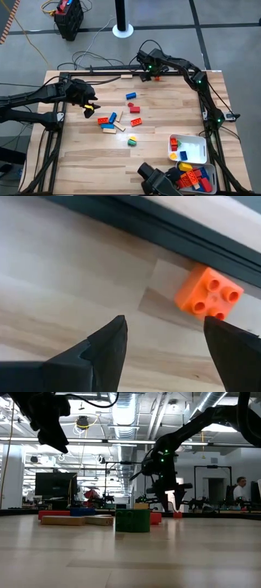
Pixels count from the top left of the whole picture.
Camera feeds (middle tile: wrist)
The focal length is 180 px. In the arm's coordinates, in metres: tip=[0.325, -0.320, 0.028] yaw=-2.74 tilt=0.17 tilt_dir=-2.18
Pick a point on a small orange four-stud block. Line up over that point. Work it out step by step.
Small orange four-stud block: at (209, 294)
Where the gripper would land: (160, 306)
Offset right in the image ≈ 0.030 m
Offset up in the image ≈ 0.013 m
Image right, in the arm's axes = (cos(yaw), sin(yaw)) = (cos(-2.74), sin(-2.74)) = (-0.920, -0.391)
Image up, in the arm's axes = (-sin(yaw), cos(yaw)) = (0.391, -0.920)
Move = offset right × image right + offset up × image up = 0.030 × (-0.920, -0.391) + 0.013 × (0.391, -0.920) = (-0.023, -0.024) m
Goal = tip + move = (0.325, -0.320) + (-0.023, -0.024) = (0.302, -0.344) m
Distance to move = √((-0.023)² + (-0.024)²) = 0.033 m
Already lined up (within 0.02 m)? 0.033 ≥ 0.02, so no
